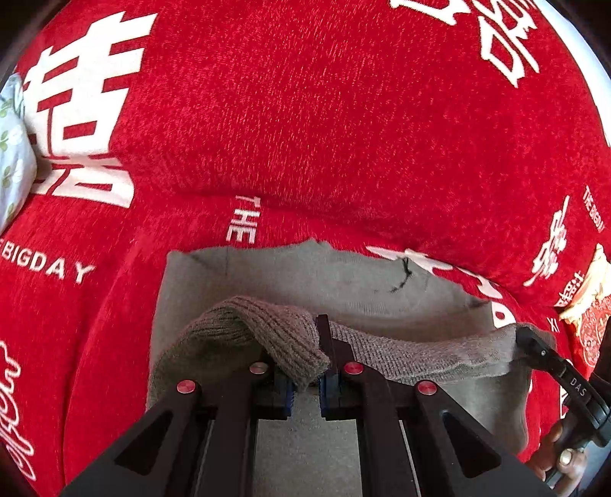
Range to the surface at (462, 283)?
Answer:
Depth: 342 millimetres.
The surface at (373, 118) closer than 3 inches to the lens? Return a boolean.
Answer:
False
